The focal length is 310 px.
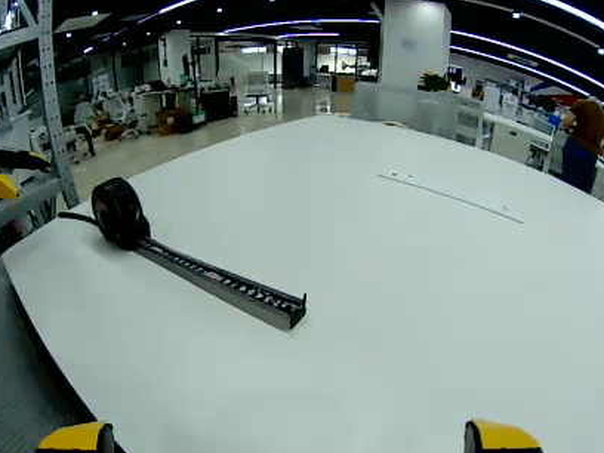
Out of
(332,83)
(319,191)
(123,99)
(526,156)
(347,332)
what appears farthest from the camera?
(332,83)

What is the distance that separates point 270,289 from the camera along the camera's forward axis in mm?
279

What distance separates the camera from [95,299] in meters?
0.278

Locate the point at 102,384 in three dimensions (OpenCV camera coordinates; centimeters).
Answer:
(-16.2, 12.0, 19.1)

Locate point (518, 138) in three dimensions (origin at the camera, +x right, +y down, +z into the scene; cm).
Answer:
(206.4, -94.5, 241.3)

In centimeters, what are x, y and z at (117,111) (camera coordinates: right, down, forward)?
(-307.7, -210.7, 445.7)

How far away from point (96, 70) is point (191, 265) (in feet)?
21.924

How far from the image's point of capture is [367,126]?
3.482 feet

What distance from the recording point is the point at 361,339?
24.8 cm

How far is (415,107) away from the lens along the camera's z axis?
1178 millimetres

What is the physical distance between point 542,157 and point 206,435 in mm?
3546

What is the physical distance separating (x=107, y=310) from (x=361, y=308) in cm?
25.6

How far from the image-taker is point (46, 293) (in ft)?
0.922

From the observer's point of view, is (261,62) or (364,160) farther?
(261,62)

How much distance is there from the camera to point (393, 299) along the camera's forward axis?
292 mm

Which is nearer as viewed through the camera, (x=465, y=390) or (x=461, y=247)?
(x=465, y=390)

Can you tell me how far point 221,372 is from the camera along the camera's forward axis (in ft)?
0.704

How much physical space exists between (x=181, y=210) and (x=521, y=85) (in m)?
6.514

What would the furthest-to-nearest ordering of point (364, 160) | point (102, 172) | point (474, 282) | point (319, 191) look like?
point (102, 172) > point (364, 160) > point (319, 191) > point (474, 282)

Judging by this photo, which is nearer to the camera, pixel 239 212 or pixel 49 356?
pixel 49 356

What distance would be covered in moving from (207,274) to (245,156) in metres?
0.449

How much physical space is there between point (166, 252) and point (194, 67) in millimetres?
5923

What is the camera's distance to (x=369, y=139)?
872mm
